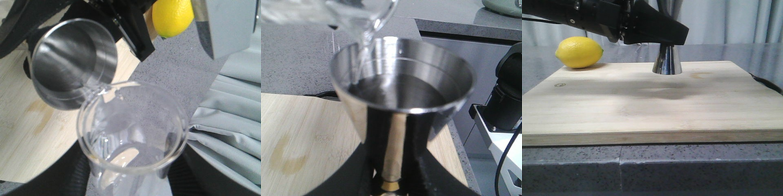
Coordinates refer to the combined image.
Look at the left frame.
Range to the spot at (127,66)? The spot at (127,66) sits about 33.1 centimetres away.
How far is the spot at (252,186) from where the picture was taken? 45.5 centimetres.
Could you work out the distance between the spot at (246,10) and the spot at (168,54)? Around 34.6 centimetres.
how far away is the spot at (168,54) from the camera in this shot 42.2 centimetres, roughly.
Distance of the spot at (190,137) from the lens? Depth: 57.9 centimetres.
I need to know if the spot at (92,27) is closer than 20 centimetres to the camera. Yes
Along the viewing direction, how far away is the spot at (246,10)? 8.1 centimetres or so.
